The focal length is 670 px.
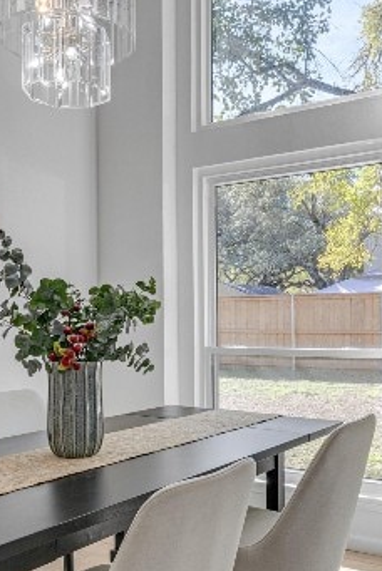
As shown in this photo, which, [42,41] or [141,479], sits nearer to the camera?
[141,479]

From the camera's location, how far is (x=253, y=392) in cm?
396

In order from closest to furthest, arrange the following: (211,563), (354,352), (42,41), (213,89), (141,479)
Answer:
(211,563) → (141,479) → (42,41) → (354,352) → (213,89)

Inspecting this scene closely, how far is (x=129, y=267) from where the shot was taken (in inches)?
169

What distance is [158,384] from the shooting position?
414 centimetres

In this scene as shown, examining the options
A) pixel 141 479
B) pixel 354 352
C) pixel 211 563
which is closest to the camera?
pixel 211 563

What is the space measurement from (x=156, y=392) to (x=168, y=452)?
6.43 ft

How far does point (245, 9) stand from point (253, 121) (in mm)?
747

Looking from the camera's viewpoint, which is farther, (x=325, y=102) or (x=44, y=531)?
(x=325, y=102)

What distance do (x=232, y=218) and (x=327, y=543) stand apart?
2.41 m

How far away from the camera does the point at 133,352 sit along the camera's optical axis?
2194 millimetres

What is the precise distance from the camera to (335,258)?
3657 mm

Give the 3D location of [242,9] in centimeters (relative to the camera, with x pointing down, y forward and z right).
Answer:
(-165, 414, 31)

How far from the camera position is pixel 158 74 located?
4.21 meters

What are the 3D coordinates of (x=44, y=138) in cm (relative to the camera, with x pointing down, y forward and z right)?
(-88, 411, -88)

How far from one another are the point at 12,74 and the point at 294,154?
165 centimetres

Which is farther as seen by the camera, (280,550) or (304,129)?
(304,129)

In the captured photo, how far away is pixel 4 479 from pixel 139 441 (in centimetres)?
62

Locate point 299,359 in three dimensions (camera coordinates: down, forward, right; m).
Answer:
(0.42, 3.78, 0.61)

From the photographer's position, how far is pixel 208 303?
4147 mm

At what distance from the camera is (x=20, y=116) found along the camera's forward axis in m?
3.95

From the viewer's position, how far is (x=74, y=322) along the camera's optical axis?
81.9 inches

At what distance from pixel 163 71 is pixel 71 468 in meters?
2.91
